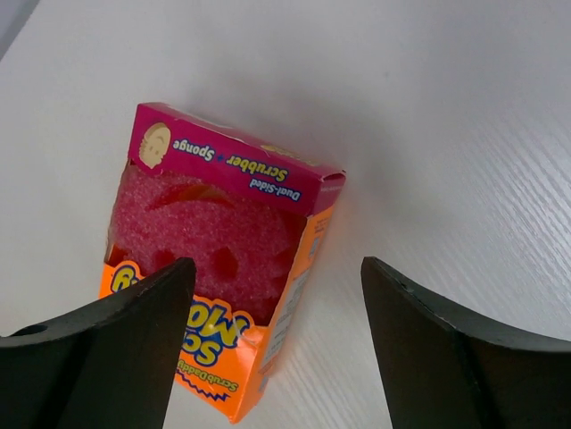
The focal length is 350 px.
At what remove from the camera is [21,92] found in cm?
26.2

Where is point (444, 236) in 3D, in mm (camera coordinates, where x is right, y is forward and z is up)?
(74, 163, -9)

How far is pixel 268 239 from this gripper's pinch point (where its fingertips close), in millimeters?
12

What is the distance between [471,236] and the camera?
158mm

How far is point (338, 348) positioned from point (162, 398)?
0.10m

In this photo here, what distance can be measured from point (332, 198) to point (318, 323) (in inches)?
2.87

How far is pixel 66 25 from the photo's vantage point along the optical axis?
0.781 feet

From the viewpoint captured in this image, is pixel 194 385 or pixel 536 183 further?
pixel 194 385

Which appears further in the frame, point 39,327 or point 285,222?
point 285,222

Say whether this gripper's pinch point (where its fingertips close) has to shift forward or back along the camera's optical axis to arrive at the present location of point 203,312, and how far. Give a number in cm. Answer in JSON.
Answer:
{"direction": "forward", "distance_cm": 1.9}

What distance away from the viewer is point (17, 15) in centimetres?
25.4

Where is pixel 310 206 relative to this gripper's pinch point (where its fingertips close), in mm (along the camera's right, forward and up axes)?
(14, -7, 25)

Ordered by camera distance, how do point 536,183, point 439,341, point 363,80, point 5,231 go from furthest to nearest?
point 5,231 > point 363,80 > point 536,183 > point 439,341

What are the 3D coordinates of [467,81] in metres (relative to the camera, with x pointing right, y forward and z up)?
(0.080, 0.153, 0.060)

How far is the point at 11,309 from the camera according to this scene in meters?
0.30

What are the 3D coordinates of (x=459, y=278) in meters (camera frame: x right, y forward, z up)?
(0.081, 0.162, -0.028)

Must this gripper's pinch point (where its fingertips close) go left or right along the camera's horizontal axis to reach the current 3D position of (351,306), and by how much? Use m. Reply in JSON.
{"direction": "right", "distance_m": 0.039}

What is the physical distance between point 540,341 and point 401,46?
14.2cm

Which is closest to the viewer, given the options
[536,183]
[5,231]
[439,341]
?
[439,341]

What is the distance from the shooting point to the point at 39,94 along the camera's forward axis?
255 mm

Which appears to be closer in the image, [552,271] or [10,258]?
[552,271]

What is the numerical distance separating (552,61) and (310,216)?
4.61 inches

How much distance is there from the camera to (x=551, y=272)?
0.15m

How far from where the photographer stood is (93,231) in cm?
25.0

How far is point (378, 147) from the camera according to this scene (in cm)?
17.0

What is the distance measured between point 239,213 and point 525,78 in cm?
13.3
